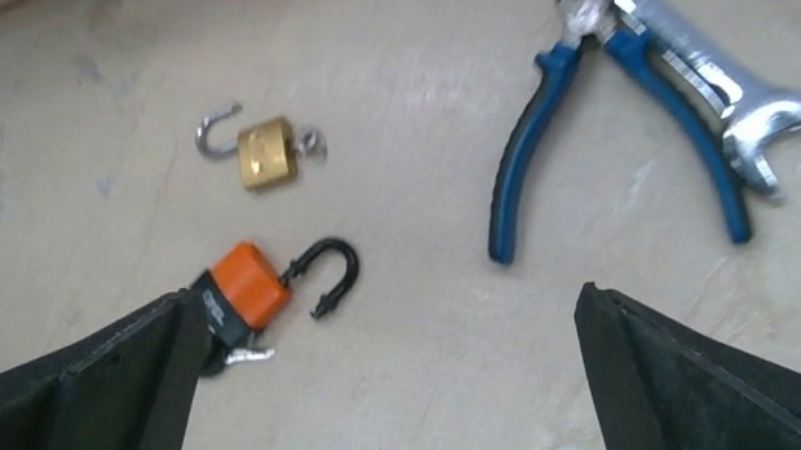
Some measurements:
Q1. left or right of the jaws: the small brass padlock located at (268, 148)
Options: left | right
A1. left

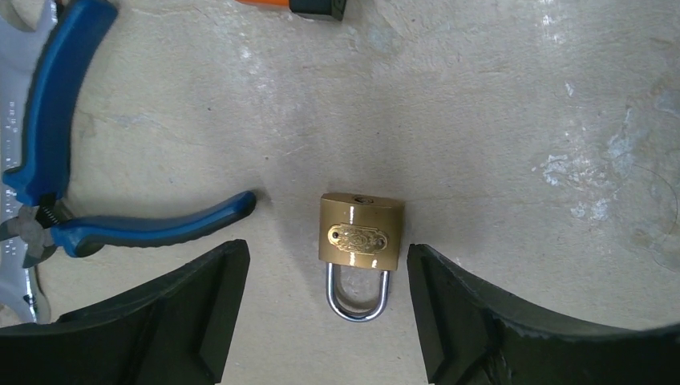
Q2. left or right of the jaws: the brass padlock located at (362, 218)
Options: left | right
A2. right

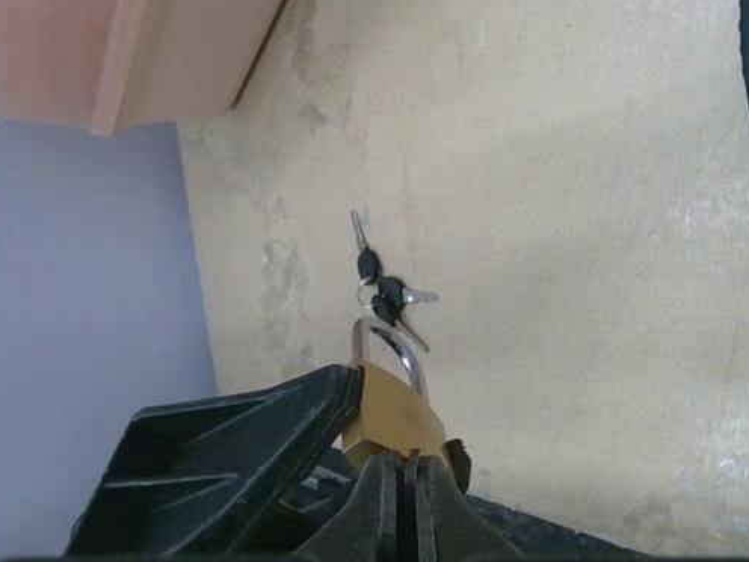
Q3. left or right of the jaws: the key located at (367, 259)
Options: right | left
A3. left

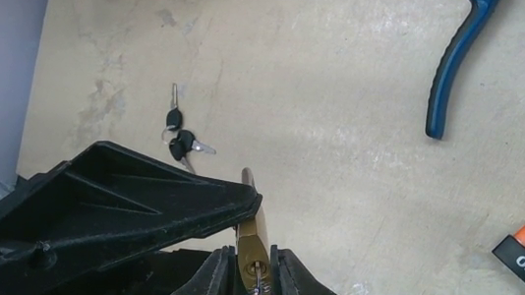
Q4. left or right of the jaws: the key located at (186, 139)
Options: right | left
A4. left

